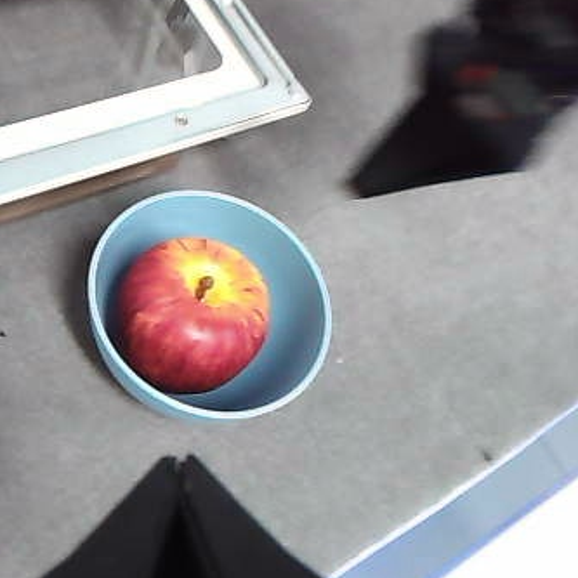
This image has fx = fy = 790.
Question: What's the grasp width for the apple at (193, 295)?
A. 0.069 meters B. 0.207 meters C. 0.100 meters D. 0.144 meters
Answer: A. 0.069 meters

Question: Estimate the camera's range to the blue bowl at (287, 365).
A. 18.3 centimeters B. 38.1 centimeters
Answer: B. 38.1 centimeters

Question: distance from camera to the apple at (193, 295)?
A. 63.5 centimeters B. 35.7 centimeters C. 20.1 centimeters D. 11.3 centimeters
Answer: B. 35.7 centimeters

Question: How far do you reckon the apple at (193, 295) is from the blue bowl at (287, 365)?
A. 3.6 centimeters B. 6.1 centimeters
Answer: B. 6.1 centimeters

